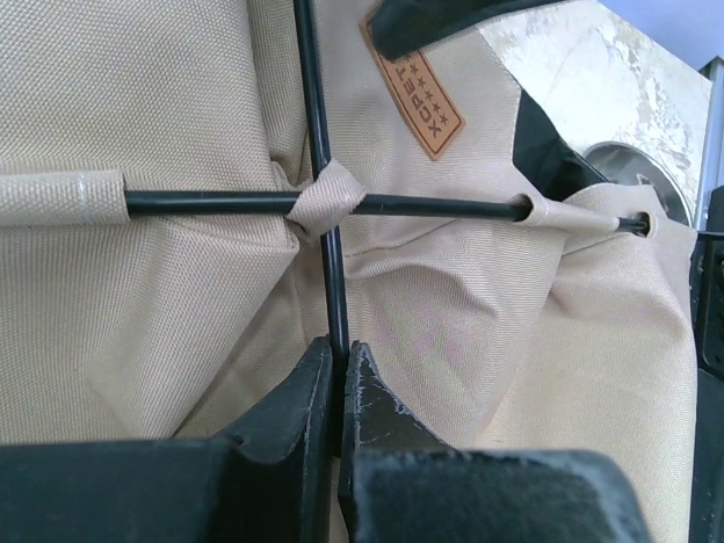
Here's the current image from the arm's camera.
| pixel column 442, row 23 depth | 10cm |
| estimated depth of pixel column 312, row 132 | 13cm |
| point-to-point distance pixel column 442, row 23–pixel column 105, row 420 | 12cm |
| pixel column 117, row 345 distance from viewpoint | 11cm |
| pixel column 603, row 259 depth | 22cm |
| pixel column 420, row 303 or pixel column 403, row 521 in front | pixel column 403, row 521 |
